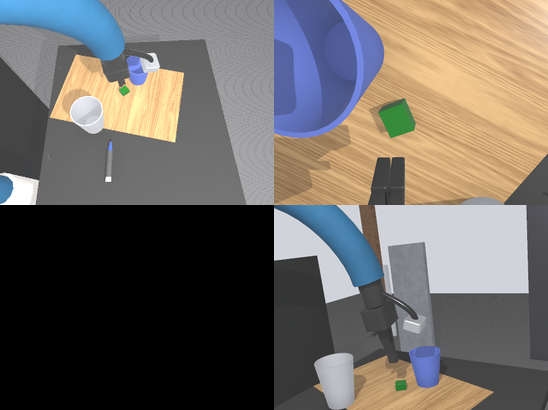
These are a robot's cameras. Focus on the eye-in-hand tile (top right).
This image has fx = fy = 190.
Prompt: which of pixel (385, 145) and pixel (516, 76) does the camera see from farther away
Answer in a sentence.
Response: I think pixel (385, 145).

Prompt: which of pixel (535, 5) and pixel (512, 120) does the camera see from farther away
Answer in a sentence.
Response: I think pixel (512, 120).

Prompt: which of the cup located at (320, 64) and pixel (291, 195) does the camera see from farther away
Answer in a sentence.
Response: I think pixel (291, 195).

